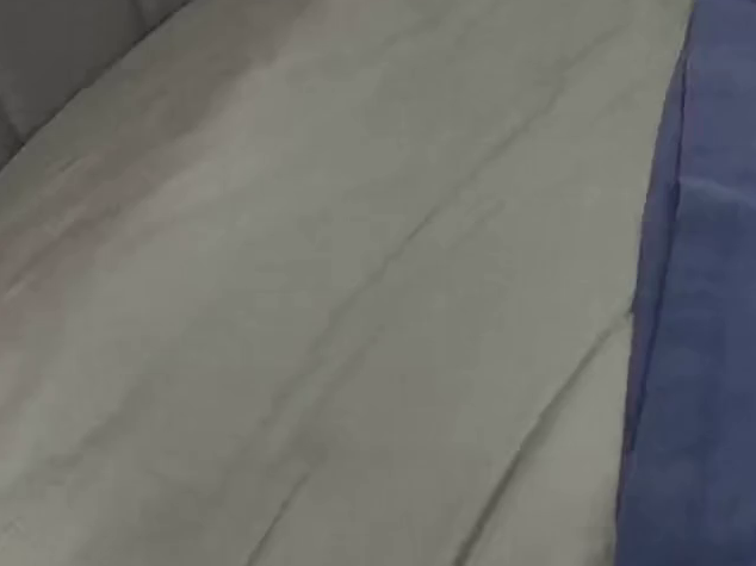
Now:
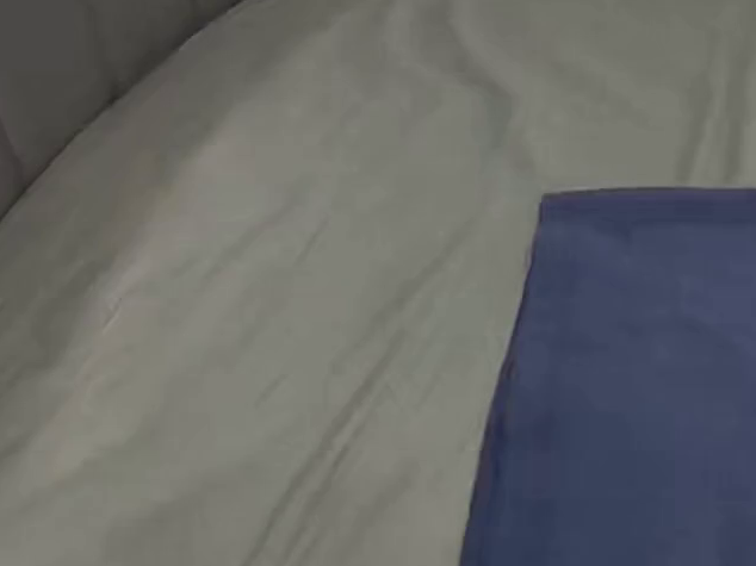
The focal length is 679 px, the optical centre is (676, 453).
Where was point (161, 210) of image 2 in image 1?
[300, 27]
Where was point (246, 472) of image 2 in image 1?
[404, 182]
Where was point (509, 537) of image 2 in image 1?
[678, 223]
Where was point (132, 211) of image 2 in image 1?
[268, 30]
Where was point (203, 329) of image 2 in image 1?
[354, 94]
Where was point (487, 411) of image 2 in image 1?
[649, 141]
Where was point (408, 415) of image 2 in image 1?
[572, 142]
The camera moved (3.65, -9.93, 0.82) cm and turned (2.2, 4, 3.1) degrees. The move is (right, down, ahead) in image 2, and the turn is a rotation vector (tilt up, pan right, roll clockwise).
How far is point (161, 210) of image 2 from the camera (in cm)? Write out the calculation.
Same point in image 1: (300, 27)
Lens distortion: too large to triangulate
Depth by eye: about 32.4 cm
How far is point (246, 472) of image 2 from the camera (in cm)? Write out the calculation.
Same point in image 1: (404, 182)
Lens distortion: too large to triangulate
Depth by eye: about 22.9 cm
